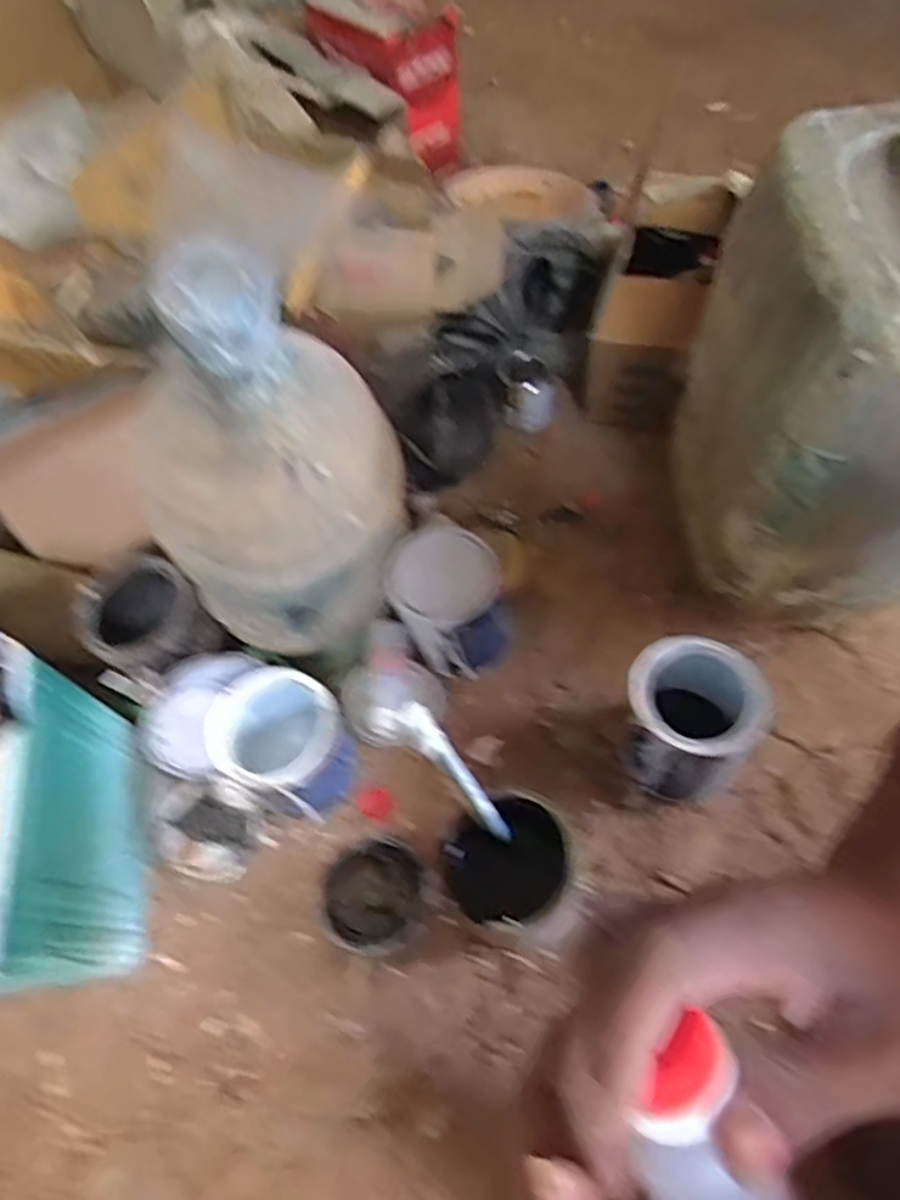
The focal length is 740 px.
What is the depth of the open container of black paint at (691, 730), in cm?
69.3
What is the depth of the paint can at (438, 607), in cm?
76.5
